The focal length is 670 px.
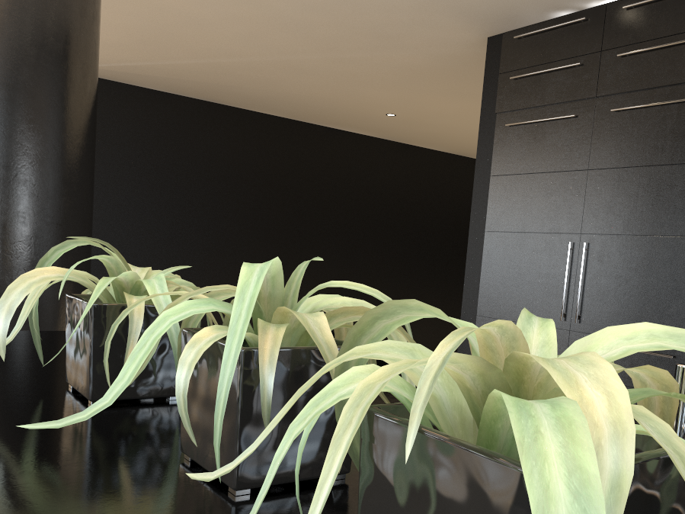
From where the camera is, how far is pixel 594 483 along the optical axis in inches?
9.5

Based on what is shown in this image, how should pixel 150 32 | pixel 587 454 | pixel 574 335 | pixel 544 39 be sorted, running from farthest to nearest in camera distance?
pixel 150 32
pixel 544 39
pixel 574 335
pixel 587 454

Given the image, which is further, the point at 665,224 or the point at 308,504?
the point at 665,224

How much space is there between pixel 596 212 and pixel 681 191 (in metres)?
0.46

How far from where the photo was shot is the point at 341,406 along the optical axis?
52 cm

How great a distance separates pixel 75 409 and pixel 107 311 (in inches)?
5.6

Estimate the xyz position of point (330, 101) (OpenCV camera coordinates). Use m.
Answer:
(-0.11, -1.46, 6.52)

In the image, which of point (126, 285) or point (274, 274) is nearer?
point (274, 274)

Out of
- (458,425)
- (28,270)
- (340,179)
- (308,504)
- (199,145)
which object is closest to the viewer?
(458,425)

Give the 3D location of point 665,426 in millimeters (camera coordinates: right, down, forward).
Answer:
(162, 85, 327)

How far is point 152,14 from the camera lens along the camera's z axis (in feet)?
14.8

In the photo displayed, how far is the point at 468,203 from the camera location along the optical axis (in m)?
9.15

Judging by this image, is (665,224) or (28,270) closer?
(28,270)

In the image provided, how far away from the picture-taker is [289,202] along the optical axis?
7.57m

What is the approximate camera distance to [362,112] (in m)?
6.91

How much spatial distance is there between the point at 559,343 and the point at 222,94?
4295 mm

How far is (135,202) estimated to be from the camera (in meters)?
6.60

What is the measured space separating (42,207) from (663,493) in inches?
102

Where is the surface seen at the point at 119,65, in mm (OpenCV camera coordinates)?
(-1876, -1593, 5903)

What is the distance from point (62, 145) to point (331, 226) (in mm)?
5303

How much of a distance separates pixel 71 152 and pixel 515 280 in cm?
250

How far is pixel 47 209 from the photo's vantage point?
2615 mm

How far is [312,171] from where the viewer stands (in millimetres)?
7724
